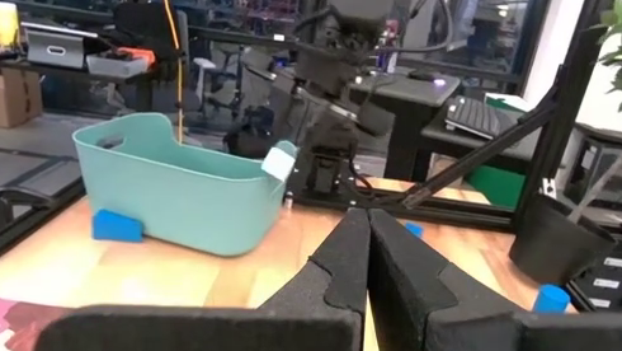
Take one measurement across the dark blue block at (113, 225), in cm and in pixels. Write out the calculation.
True size: about 6.3 cm
Opposite edges: (92, 224), (142, 227)
Apparent size = sqrt((142 - 92)^2 + (227 - 224)^2) = 50 px
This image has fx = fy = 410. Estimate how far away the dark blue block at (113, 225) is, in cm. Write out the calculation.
Distance = focal length * true size / apparent size = 410 * 6.3 / 50 = 51.7 cm
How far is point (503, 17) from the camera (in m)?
3.29
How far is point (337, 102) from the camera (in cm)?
48.9
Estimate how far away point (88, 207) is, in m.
0.58
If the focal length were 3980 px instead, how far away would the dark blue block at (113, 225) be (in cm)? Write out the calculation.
Distance = focal length * true size / apparent size = 3980 * 6.3 / 50 = 501.5 cm
